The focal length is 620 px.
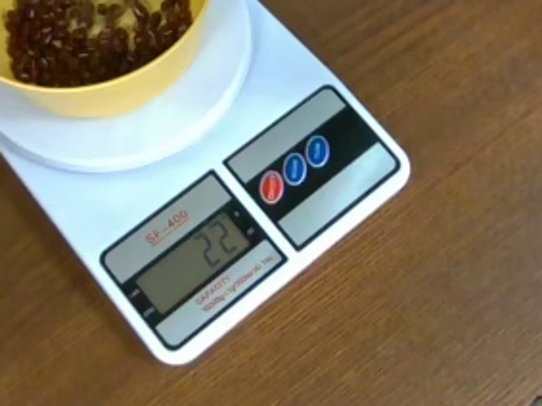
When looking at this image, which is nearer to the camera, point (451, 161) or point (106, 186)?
point (106, 186)

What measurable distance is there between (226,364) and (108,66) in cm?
15.0

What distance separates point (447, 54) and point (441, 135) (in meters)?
0.049

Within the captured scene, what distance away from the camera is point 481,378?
286 mm

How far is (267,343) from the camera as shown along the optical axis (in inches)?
11.40

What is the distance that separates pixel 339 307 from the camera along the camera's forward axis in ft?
0.972

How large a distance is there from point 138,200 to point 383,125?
0.439 feet

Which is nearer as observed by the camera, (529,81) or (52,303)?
(52,303)

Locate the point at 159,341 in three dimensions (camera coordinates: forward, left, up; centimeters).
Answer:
(27.3, 5.0, -6.2)

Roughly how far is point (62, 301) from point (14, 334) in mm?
27

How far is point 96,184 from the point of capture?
11.42 inches

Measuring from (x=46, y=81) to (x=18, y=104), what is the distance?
0.060 feet

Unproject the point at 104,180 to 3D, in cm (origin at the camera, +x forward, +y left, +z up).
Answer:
(29.1, 7.9, 1.0)

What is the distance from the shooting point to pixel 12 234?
0.306 metres

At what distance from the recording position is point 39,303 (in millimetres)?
294

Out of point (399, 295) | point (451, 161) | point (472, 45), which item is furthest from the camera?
point (472, 45)

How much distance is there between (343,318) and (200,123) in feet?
0.374

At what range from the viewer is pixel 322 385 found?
284 millimetres

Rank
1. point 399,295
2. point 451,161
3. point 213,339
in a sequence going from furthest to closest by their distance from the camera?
point 451,161
point 399,295
point 213,339

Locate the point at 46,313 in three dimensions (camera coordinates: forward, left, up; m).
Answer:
(0.292, 0.108, -0.053)

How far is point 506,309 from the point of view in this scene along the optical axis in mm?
298

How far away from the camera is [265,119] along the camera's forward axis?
30.6 cm

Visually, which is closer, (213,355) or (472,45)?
(213,355)
